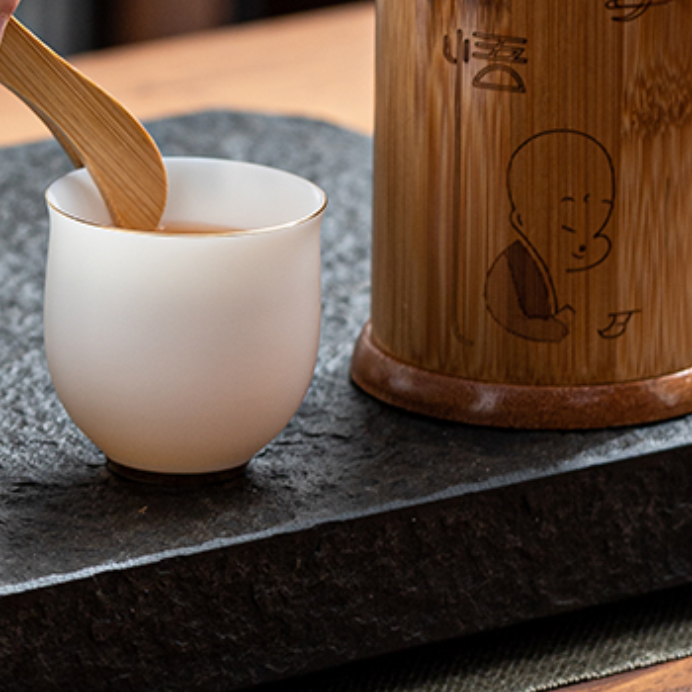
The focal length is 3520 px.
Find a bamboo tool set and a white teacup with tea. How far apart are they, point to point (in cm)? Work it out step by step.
Bamboo tool set: at (568, 6), depth ≈ 67.9 cm
White teacup with tea: at (184, 315), depth ≈ 64.4 cm
Offset across the image ≈ 9.2 cm
Depth offset = 67.9 - 64.4 = 3.5 cm
Total distance = √(offset across the image² + depth offset²) = √(9.2² + 3.5²) = 9.8 cm
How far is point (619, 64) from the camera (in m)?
0.682
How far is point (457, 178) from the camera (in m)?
0.691
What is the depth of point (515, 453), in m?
0.676
